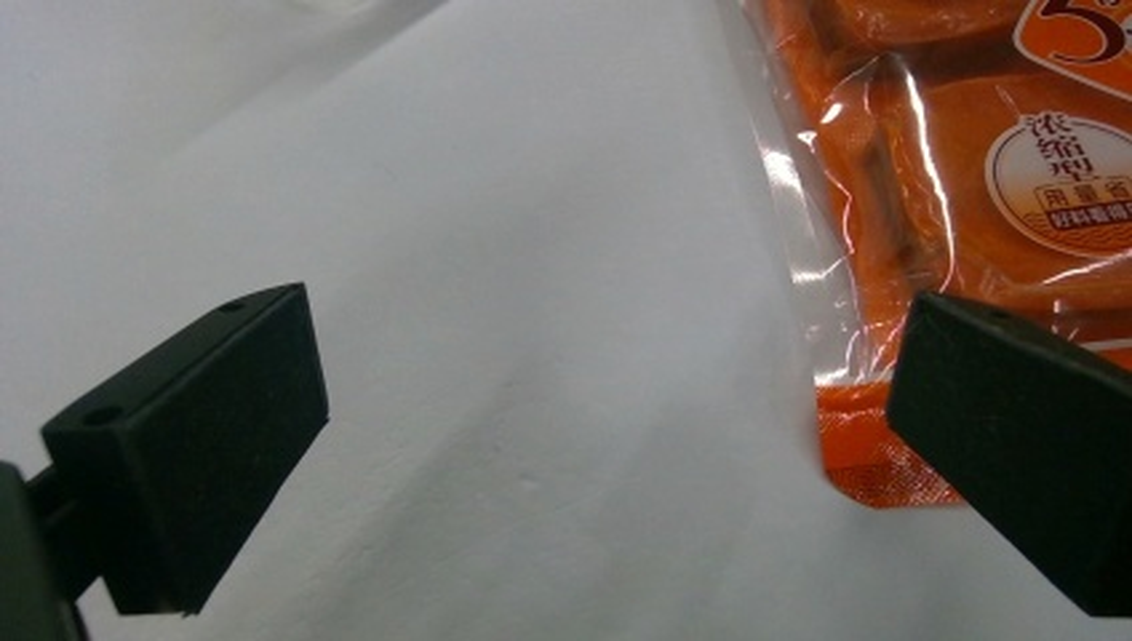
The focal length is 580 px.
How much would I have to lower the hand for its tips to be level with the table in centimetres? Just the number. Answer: 1.6
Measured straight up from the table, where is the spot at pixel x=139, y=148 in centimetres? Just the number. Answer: 0.0
